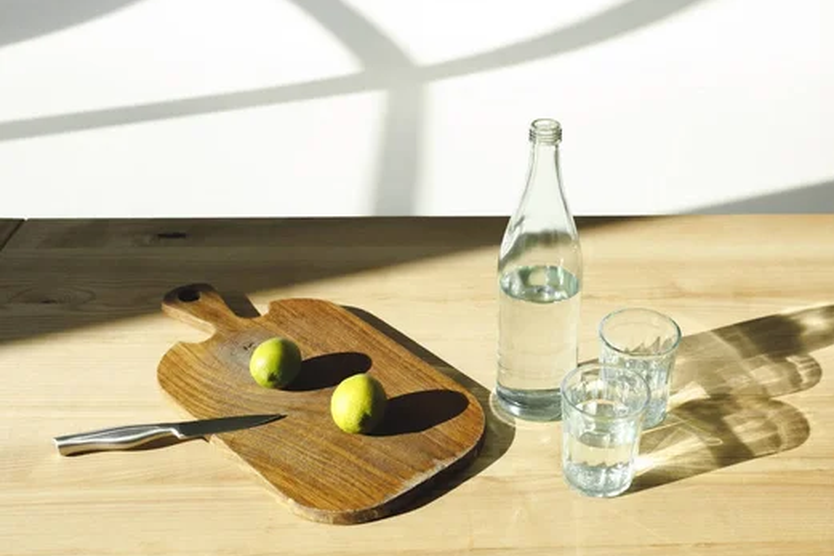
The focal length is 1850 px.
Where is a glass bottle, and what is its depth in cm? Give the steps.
Position in the image: (538, 289)
Endpoints: (532, 417), (548, 119)
Span in pixels = sqrt((548 - 532)**2 + (417 - 119)**2) = 298 px
Physical span ~ 27.2 cm
Distance = focal length * physical span / span in pixels = 1850 * 27.2 / 298 = 168.9 cm
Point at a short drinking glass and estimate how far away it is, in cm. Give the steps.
Position in the image: (601, 427)
Endpoints: (596, 495), (605, 366)
Span in pixels = sqrt((605 - 596)**2 + (495 - 366)**2) = 129 px
Physical span ~ 11.0 cm
Distance = focal length * physical span / span in pixels = 1850 * 11.0 / 129 = 157.8 cm
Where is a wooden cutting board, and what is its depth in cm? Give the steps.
Position in the image: (308, 425)
Endpoints: (164, 310), (461, 467)
Span in pixels = sqrt((461 - 164)**2 + (467 - 310)**2) = 336 px
Physical span ~ 30.1 cm
Distance = focal length * physical span / span in pixels = 1850 * 30.1 / 336 = 165.7 cm
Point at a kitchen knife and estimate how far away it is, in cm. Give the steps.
Position in the image: (154, 433)
Endpoints: (55, 444), (282, 417)
Span in pixels = sqrt((282 - 55)**2 + (444 - 417)**2) = 229 px
Physical span ~ 19.8 cm
Distance = focal length * physical span / span in pixels = 1850 * 19.8 / 229 = 160.0 cm
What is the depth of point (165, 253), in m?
1.923
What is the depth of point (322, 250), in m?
1.929
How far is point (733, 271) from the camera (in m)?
1.898
